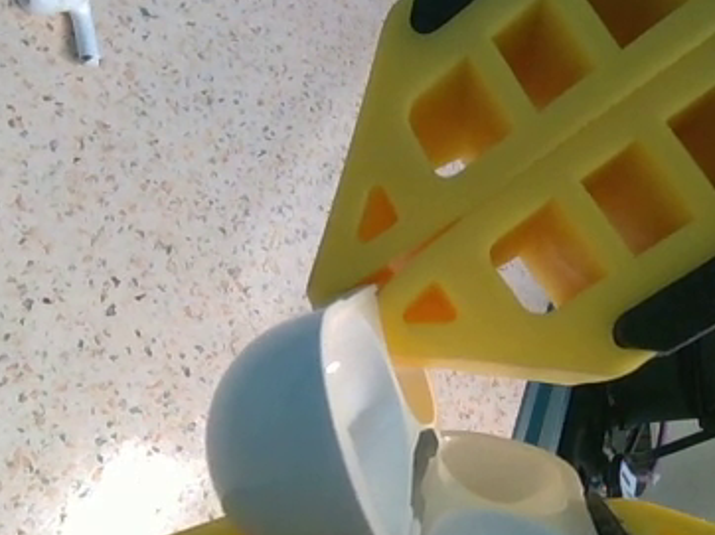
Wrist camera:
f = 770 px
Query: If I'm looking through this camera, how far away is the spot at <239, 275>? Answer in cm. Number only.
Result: 29.9
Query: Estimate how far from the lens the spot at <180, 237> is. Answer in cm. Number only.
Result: 28.1
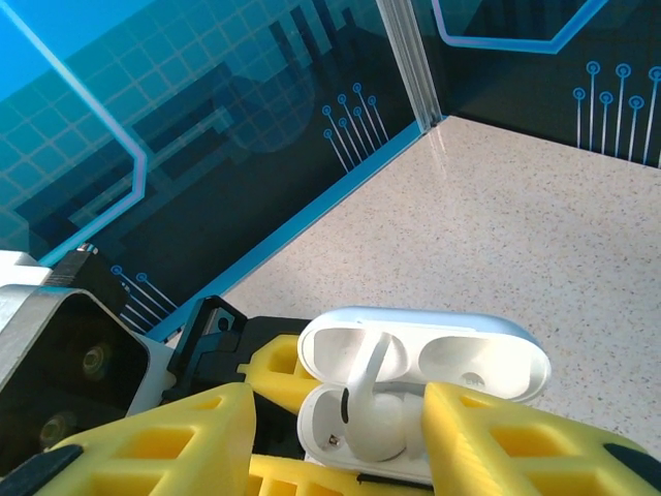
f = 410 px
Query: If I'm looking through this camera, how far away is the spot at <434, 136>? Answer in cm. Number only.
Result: 77.3
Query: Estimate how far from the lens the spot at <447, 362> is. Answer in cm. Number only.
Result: 9.9
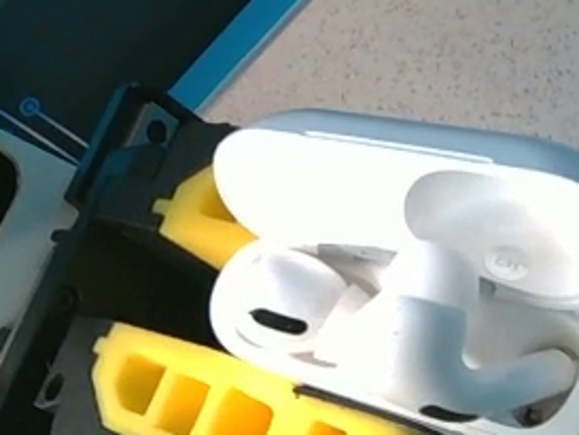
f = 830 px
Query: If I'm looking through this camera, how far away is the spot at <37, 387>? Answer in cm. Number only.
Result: 16.7
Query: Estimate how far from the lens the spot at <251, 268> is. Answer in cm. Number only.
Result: 12.9
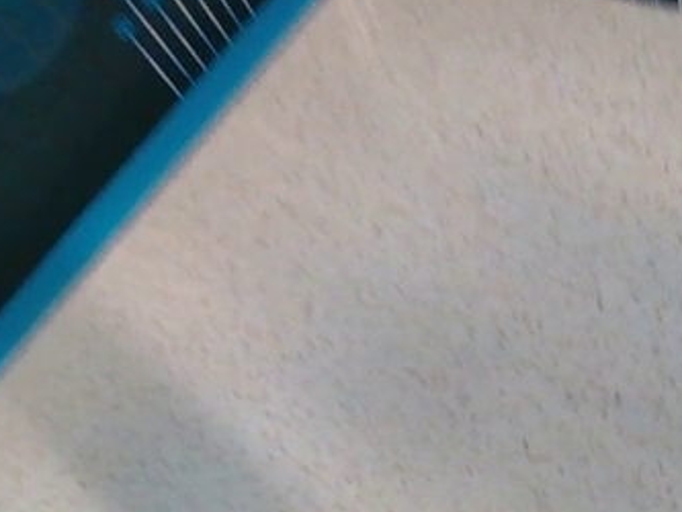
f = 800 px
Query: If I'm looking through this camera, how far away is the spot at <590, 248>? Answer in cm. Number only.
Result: 52.5
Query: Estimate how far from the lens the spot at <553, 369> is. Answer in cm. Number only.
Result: 49.1
